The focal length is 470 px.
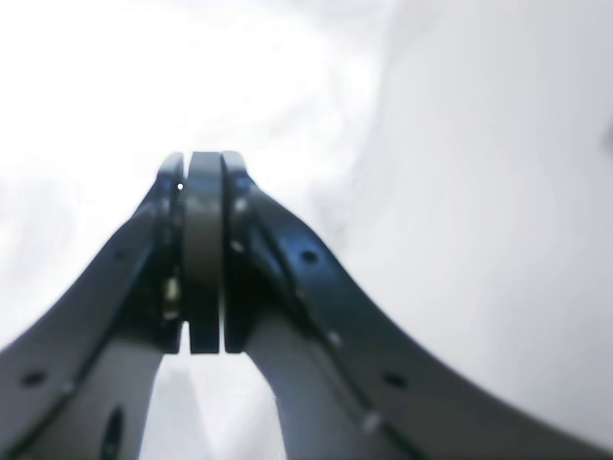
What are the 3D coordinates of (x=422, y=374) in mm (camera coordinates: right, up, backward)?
(14, -18, -64)

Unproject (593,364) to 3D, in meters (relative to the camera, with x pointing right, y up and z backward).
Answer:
(0.152, -0.072, -0.278)

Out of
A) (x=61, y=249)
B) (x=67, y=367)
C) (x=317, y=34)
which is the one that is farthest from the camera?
(x=317, y=34)

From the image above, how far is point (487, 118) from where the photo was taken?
1.030 ft

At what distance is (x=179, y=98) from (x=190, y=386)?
151mm

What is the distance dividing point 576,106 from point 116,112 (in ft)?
0.981

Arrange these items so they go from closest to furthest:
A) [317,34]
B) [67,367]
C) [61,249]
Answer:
1. [67,367]
2. [61,249]
3. [317,34]

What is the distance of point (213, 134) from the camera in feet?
0.827

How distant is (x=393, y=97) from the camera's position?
0.297m

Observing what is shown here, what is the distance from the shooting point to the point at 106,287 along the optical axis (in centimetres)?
7.4

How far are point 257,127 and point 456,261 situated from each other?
0.435 ft

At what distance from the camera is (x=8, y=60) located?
230 mm

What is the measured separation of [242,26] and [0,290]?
7.90 inches

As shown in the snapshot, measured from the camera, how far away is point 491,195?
0.967ft

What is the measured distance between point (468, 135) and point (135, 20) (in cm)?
21.3

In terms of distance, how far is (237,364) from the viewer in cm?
21.6

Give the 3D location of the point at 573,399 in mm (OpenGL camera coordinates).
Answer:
(137, -88, -269)

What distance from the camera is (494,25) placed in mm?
343

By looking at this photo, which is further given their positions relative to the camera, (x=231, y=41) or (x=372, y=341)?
(x=231, y=41)

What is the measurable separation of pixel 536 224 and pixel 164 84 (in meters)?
0.230

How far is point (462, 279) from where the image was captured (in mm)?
271

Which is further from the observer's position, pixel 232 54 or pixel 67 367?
pixel 232 54

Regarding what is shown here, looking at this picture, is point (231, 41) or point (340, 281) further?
point (231, 41)
